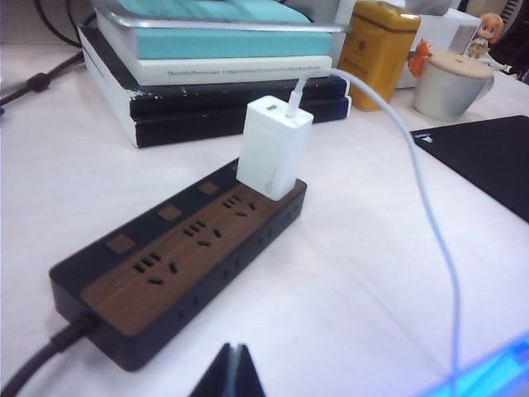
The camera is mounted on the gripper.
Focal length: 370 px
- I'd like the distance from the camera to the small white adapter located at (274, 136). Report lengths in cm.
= 27.1
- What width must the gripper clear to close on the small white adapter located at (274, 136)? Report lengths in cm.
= 4.5
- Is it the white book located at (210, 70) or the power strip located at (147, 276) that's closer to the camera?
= power strip
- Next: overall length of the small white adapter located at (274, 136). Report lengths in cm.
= 7.1
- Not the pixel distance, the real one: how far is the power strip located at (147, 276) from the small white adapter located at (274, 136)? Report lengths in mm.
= 128
